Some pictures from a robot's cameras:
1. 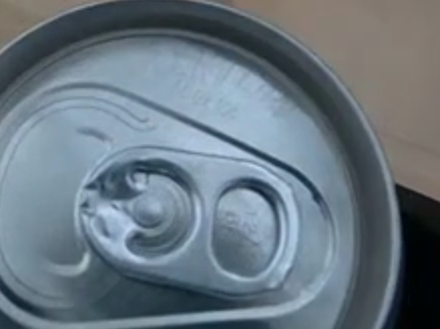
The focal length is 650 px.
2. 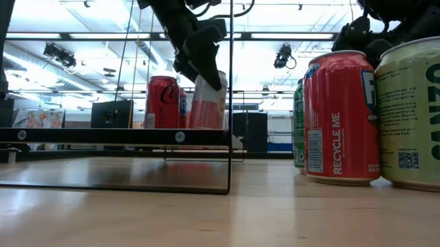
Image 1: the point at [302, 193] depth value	0.085 metres
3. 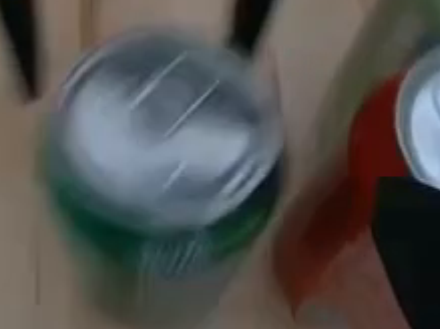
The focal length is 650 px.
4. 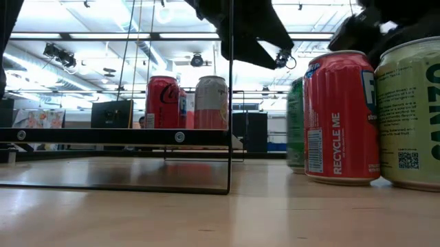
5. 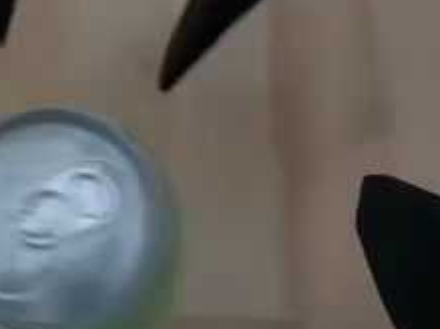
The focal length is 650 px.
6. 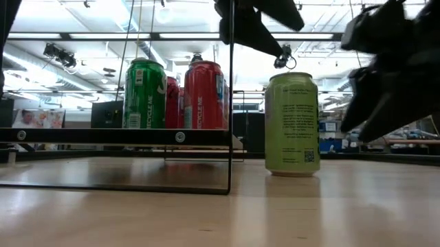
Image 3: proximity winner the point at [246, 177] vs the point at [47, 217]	the point at [246, 177]
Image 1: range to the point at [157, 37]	0.087 metres
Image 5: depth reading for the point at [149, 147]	0.284 metres
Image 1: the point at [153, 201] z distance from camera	0.080 metres
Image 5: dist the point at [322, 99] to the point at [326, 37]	0.032 metres
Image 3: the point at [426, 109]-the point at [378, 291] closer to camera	the point at [426, 109]
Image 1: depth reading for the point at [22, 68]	0.083 metres
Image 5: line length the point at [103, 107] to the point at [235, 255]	0.086 metres
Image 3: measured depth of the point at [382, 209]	0.114 metres
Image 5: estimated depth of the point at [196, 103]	0.294 metres
